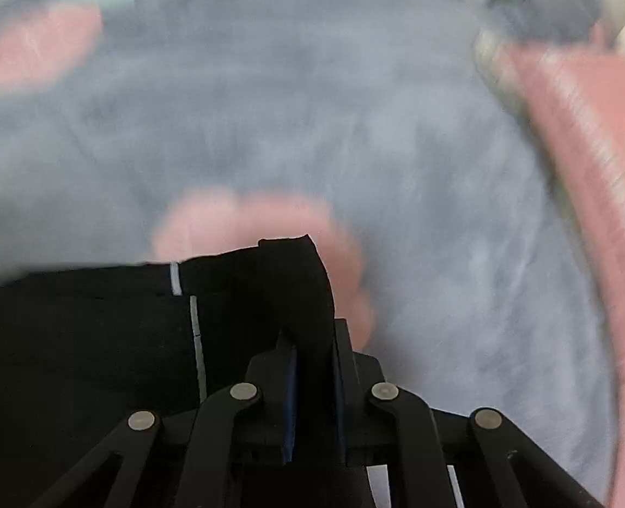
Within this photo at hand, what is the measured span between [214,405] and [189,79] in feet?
1.016

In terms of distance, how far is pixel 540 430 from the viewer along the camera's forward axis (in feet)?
0.661

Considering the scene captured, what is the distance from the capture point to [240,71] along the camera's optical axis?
295 mm

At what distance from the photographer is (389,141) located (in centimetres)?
28.7

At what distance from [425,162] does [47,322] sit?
0.337 m

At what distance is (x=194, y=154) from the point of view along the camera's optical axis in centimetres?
25.4

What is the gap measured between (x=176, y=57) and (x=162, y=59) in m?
0.016

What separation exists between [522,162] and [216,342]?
35.4 centimetres

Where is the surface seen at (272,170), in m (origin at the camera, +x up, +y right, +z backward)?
(0.065, -0.032, -0.257)

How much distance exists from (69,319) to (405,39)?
1.522ft

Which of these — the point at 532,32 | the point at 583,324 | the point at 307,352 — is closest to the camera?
the point at 307,352

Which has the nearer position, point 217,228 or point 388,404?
point 388,404

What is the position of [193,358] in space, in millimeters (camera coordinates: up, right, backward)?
(-63, -72, -186)

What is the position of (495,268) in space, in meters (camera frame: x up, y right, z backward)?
(-0.014, 0.156, -0.257)

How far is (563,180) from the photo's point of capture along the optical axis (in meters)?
0.282

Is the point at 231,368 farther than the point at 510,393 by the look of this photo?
No

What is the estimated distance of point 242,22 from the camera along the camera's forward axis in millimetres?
320

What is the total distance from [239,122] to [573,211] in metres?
0.346

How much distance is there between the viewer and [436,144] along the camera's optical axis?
297 millimetres

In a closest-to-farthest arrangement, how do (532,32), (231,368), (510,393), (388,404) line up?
1. (388,404)
2. (231,368)
3. (510,393)
4. (532,32)

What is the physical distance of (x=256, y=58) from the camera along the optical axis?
0.304 metres

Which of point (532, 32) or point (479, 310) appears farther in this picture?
point (532, 32)

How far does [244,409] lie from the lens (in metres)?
0.072
